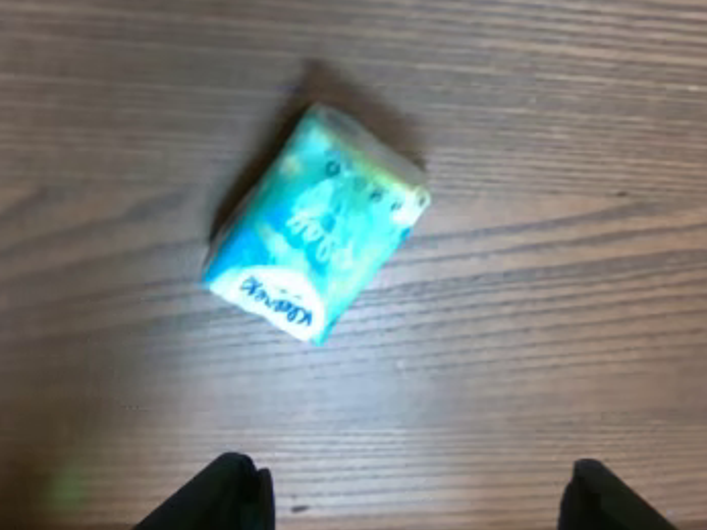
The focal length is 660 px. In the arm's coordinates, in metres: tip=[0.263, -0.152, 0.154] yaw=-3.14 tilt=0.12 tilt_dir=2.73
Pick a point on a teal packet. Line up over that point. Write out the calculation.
Teal packet: pixel (335, 204)
Spot straight below the gripper: (359, 155)
Error right in the image ≈ -0.009 m
Error up in the image ≈ -0.016 m
Image right, in the arm's axes = (cos(yaw), sin(yaw)) = (cos(-3.14), sin(-3.14)) = (-1.000, -0.002)
Image up, in the arm's axes = (-sin(yaw), cos(yaw)) = (0.002, -1.000)
Move = error right × image right + error up × image up = -0.009 × (-1.000, -0.002) + (-0.016) × (0.002, -1.000) = (0.009, 0.016) m
Goal = tip + move = (0.263, -0.152) + (0.009, 0.016) = (0.272, -0.136) m
Distance to move = √(0.009² + 0.016²) = 0.018 m
Already lined up (within 0.02 m)? 0.018 < 0.02, so yes
